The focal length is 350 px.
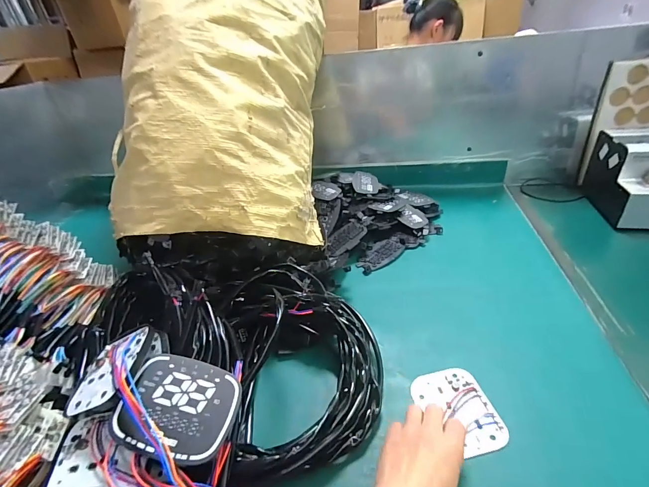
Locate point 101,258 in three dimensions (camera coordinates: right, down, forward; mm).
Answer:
(-727, 49, 1130)

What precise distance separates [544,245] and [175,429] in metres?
0.67

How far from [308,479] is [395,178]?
0.73 meters

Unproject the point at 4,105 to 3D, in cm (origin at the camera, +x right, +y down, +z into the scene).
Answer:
(-80.6, -34.8, 87.3)

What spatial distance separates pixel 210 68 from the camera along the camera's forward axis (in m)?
0.54

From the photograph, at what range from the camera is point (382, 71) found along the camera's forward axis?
184.7cm

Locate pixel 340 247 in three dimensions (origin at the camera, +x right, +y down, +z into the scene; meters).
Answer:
(0.031, 0.008, 0.689)

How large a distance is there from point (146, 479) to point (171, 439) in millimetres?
34

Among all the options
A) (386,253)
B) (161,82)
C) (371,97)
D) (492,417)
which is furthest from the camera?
(371,97)

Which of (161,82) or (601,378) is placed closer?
(601,378)

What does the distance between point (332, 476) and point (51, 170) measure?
109.4cm

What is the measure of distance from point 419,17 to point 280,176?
1186 millimetres

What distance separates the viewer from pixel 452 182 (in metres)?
0.91

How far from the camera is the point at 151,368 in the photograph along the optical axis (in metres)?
0.36

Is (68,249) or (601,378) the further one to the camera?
(68,249)

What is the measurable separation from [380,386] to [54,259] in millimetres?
551

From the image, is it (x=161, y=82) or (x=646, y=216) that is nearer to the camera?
(x=161, y=82)

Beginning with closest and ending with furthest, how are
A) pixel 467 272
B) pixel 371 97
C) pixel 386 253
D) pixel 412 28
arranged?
1. pixel 467 272
2. pixel 386 253
3. pixel 412 28
4. pixel 371 97

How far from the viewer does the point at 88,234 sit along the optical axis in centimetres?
108.2

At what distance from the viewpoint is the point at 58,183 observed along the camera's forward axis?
1005 millimetres

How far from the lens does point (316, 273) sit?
0.58 metres

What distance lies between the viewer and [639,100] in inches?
29.52

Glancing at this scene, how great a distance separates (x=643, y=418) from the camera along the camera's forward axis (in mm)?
378
